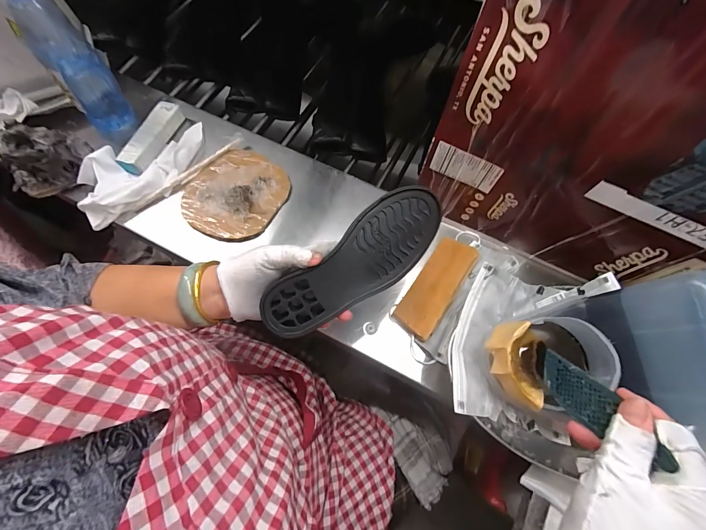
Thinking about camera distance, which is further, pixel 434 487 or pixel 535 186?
pixel 434 487

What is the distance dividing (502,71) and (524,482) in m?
0.41

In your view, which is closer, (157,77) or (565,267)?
(565,267)

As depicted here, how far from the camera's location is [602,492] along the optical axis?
0.19 meters

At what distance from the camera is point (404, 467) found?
1.503 feet

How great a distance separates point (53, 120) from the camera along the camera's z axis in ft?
1.77

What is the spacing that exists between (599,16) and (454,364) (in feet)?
1.04

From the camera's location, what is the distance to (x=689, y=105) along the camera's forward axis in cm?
23.4

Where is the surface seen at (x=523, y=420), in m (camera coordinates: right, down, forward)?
(0.181, 0.165, 0.336)

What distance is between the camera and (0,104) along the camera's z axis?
0.49 m

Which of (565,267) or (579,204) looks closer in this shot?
(579,204)

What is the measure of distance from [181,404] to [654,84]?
1.370ft

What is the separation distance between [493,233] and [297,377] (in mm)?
358

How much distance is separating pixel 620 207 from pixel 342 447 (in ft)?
1.50

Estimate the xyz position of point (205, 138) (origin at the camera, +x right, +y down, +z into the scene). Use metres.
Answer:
(-0.254, -0.218, 0.546)

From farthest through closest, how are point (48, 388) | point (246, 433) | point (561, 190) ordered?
point (561, 190)
point (246, 433)
point (48, 388)

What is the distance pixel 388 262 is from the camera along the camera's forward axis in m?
0.33

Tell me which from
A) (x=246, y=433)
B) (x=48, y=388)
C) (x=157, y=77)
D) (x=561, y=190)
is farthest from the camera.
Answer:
(x=157, y=77)

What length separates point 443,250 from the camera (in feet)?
1.47

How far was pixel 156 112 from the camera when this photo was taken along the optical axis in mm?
530

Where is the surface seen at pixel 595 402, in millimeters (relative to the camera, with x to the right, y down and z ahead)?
(187, 106, 244)

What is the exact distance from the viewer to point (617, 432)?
203 millimetres

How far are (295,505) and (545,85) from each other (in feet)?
1.36
